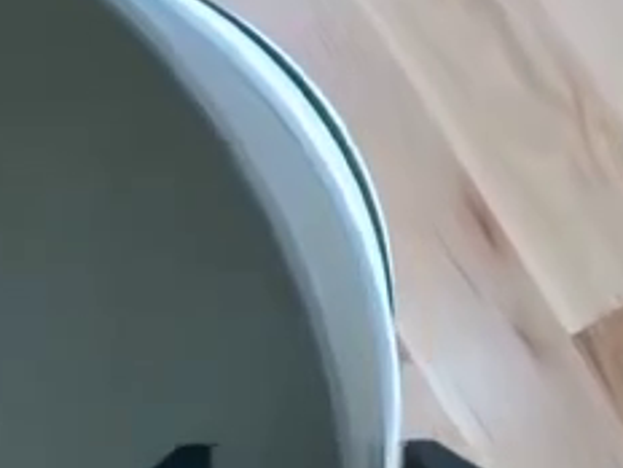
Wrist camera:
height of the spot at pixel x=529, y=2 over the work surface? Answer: approx. 0.0 cm
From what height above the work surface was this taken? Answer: approx. 27.5 cm
